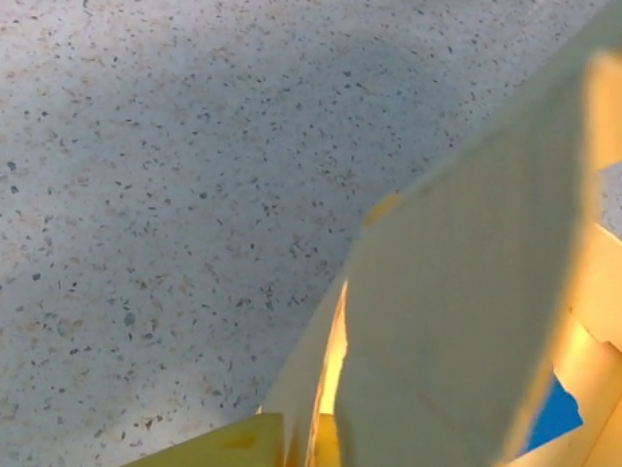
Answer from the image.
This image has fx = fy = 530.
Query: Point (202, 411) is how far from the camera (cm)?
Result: It's about 18.6 cm away.
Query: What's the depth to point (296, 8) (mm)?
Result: It's about 298 mm away.
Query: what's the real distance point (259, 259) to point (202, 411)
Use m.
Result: My estimate is 0.066 m.
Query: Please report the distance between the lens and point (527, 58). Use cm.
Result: 32.6 cm.
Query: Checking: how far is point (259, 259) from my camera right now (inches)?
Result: The depth is 8.7 in.
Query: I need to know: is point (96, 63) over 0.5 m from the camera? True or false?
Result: False.
